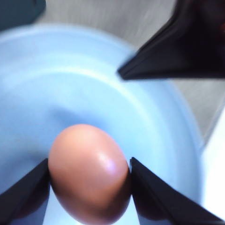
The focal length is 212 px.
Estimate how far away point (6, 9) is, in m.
0.272
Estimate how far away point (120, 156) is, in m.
0.111
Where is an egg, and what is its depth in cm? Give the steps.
Location: (90, 173)
Endpoints: (50, 175), (127, 174)
Span in the image = √((127 − 50)² + (175 − 174)²) = 77 px
Actual span ≈ 3.9 cm
Distance = focal length × actual span / span in the image = 212 × 3.9 / 77 = 10.7 cm
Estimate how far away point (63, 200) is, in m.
0.105
